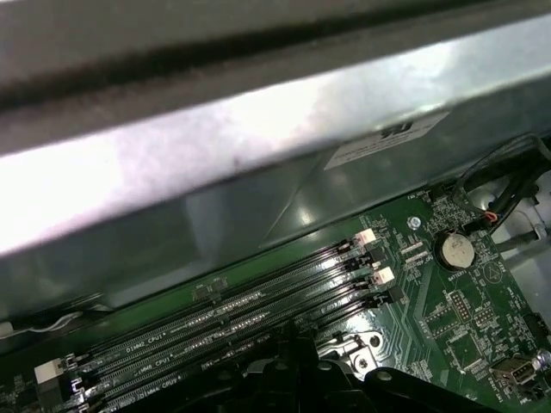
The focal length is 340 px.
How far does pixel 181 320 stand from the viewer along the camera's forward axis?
0.160 metres

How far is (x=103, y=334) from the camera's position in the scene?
0.505 feet

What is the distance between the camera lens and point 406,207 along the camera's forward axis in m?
0.200

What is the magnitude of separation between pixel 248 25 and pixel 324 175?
6.1 cm

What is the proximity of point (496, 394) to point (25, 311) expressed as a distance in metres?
0.220

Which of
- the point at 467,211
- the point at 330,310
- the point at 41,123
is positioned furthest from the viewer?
the point at 467,211

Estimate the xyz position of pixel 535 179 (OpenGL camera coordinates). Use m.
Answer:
(0.173, 0.021, -0.224)

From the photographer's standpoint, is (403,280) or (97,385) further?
(403,280)

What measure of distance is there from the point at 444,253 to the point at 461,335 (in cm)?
4.5

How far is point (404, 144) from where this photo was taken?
9.0 cm

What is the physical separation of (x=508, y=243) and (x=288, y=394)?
0.206 meters

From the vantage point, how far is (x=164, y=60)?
0.027 meters

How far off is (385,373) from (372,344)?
3.36 inches

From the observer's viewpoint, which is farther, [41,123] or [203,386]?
[203,386]

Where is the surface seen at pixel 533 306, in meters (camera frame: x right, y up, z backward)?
(0.161, -0.060, -0.210)

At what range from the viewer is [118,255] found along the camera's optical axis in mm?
91

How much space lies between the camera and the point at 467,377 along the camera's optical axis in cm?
17.8

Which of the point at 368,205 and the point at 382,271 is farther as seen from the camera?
the point at 368,205

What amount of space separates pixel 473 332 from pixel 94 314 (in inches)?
7.69

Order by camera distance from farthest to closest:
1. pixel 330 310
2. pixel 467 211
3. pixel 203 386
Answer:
1. pixel 467 211
2. pixel 330 310
3. pixel 203 386

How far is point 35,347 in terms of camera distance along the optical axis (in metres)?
0.149

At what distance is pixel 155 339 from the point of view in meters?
0.156

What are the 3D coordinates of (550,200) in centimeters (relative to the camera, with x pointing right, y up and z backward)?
(18.7, 0.7, -22.8)
